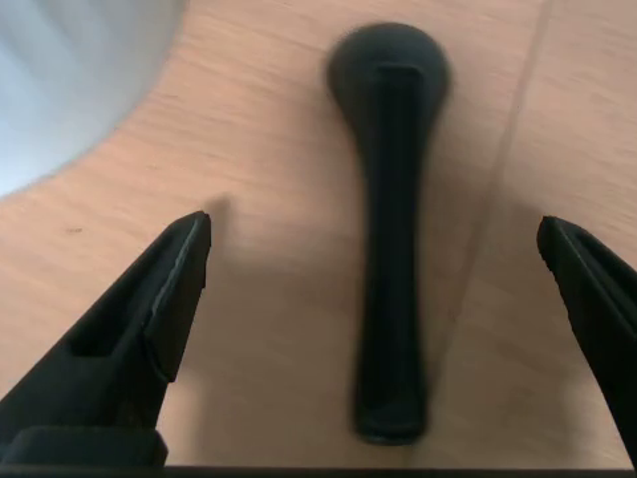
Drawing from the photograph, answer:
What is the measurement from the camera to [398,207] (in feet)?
0.509

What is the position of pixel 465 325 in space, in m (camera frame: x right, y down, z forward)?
(0.054, 0.032, 0.157)

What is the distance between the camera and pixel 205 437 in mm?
143

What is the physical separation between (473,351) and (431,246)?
0.041 metres

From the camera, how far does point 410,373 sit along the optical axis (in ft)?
0.474

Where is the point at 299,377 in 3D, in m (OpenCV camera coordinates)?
(-0.006, 0.048, 0.151)

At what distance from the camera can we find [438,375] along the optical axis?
15.1 cm

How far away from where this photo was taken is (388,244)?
0.504 feet

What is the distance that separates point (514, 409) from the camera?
146 mm

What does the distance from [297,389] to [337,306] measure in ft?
0.106

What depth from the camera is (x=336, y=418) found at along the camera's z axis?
5.71 inches

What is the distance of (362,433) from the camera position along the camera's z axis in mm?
141

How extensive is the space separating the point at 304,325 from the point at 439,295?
0.052 meters

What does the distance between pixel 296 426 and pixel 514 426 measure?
0.074 m

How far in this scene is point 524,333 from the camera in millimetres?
156

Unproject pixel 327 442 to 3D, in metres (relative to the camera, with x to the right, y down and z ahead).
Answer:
(0.003, 0.067, 0.142)

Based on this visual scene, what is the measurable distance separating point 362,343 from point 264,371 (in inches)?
1.39
